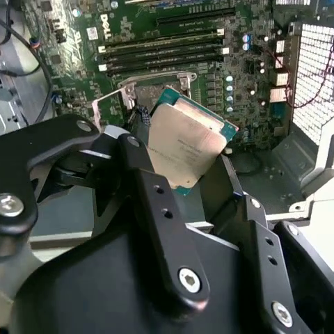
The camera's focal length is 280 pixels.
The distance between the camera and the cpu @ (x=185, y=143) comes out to 15.1 centimeters.
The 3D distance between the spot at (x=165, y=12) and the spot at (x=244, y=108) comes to 15.8 centimeters.
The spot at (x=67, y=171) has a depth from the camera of 10.5 centimeters.
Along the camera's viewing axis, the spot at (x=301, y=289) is 10.1 centimeters out.
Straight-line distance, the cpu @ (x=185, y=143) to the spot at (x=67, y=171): 6.8 centimeters.
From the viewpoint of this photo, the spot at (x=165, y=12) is 31.5 centimeters away.
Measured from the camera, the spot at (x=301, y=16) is 28.1 centimeters away.
